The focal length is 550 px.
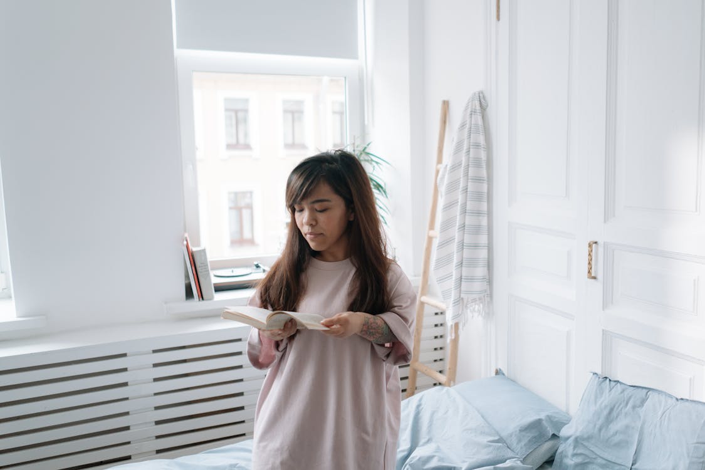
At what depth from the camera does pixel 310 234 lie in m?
1.15

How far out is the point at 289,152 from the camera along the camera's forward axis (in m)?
3.00

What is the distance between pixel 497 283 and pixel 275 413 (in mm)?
1321

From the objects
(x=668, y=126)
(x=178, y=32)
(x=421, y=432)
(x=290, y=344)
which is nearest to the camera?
(x=290, y=344)

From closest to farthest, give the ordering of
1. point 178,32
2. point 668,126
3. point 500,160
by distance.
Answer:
1. point 668,126
2. point 500,160
3. point 178,32

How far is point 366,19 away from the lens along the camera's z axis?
9.70 ft

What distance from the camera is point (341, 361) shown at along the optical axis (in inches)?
44.6

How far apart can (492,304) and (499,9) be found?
3.83 feet

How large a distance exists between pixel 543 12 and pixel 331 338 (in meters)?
1.43

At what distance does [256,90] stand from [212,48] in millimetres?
321

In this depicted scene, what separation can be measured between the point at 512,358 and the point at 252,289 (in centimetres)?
129

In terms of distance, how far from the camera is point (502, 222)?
7.09 feet

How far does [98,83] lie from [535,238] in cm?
186

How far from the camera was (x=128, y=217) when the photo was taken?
238cm

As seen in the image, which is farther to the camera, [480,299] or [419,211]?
[419,211]

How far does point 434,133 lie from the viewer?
2.63 meters

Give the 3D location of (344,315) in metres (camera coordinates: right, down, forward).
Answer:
(-0.02, 0.15, 1.05)

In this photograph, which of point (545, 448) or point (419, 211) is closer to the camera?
point (545, 448)

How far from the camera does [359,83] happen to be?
10.1 feet

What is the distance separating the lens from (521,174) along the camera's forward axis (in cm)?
205

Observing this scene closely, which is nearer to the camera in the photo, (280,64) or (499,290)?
(499,290)

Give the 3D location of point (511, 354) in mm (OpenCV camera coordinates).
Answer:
(623, 469, 2156)

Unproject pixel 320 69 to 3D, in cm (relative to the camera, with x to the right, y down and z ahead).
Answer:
(-17, -90, 297)
